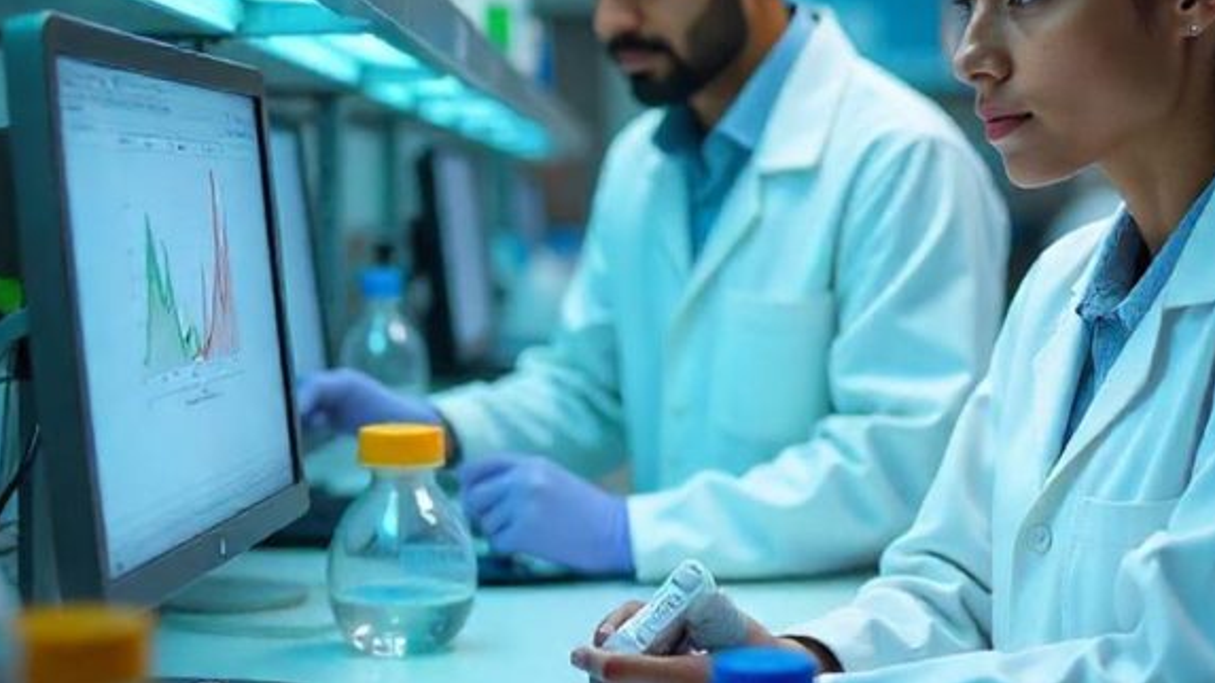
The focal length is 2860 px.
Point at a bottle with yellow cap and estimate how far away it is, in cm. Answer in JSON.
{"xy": [401, 550], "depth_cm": 186.9}
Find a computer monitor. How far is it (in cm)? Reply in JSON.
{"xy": [153, 348], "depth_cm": 153.8}
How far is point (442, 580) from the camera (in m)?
1.871
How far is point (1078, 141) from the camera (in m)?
1.752
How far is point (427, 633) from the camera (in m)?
1.856
